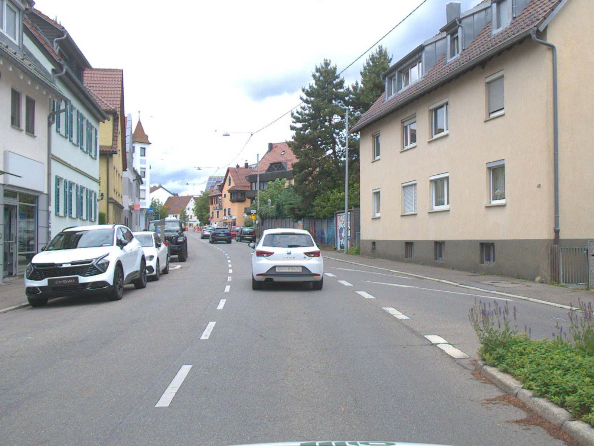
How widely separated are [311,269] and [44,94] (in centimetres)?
1152

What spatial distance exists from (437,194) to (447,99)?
12.5 feet

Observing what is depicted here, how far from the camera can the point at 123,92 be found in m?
44.8

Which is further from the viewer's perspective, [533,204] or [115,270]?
[533,204]

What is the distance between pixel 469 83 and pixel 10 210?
52.7ft

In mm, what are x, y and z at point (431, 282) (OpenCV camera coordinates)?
(4139, 1747, 18326)

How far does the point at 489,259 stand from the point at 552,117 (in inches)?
218

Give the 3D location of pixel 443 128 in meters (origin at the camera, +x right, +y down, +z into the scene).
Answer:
(6.39, -3.91, 25.91)

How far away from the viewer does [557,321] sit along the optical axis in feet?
34.4

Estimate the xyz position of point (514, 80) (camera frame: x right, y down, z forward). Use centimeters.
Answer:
(694, -431, 1889)

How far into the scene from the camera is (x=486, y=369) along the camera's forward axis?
19.9ft

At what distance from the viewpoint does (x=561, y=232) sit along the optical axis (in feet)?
56.0

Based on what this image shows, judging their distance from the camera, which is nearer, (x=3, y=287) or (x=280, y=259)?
(x=280, y=259)

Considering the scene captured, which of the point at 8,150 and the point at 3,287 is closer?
the point at 3,287

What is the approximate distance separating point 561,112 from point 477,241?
18.3 ft

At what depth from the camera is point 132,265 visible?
1445cm

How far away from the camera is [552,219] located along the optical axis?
56.1ft

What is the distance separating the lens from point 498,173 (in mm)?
20602

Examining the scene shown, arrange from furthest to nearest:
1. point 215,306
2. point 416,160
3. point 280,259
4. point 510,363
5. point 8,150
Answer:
point 416,160, point 8,150, point 280,259, point 215,306, point 510,363

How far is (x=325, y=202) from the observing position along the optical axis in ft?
133

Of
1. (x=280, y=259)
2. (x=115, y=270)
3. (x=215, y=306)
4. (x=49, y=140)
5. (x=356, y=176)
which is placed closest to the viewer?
(x=215, y=306)

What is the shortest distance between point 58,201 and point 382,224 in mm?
15398

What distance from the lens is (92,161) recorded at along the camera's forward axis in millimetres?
29496
